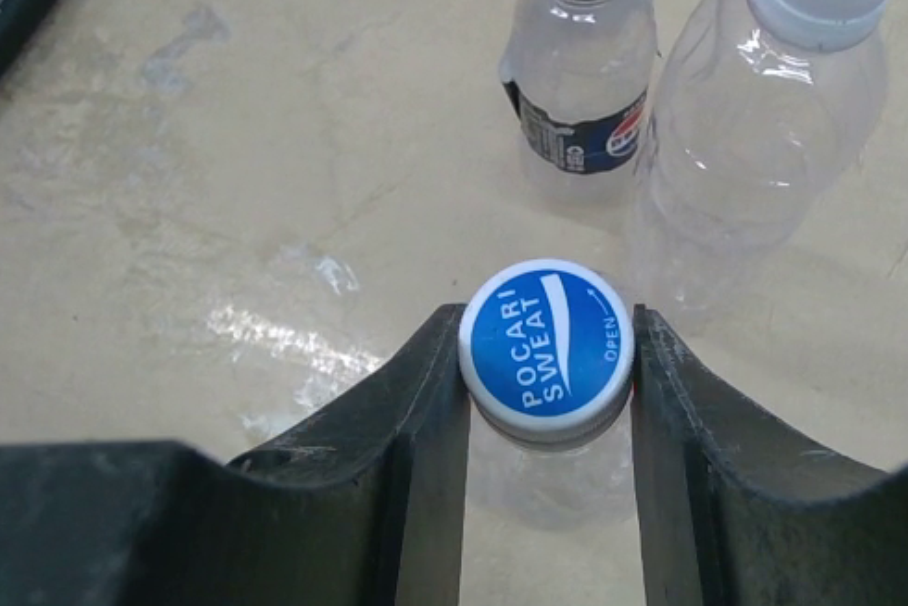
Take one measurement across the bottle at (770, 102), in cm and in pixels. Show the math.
Real span ≈ 6.0 cm
Endpoints: (674, 44), (857, 154)
Span in the image = √((857 - 674)² + (154 - 44)²) = 214 px
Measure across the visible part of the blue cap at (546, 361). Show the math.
Real span ≈ 3.2 cm
Endpoints: (546, 260), (546, 445)
Span in the image = 445 - 260 = 185 px
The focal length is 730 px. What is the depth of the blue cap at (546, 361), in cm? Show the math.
Distance = focal length × real span / span in the image = 730 × 3.2 / 185 = 12.6 cm
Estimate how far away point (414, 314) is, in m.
0.34
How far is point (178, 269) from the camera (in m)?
0.35
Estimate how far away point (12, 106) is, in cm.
38.7
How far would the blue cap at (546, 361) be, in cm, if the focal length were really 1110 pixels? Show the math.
Distance = focal length × real span / span in the image = 1110 × 3.2 / 185 = 19.2 cm
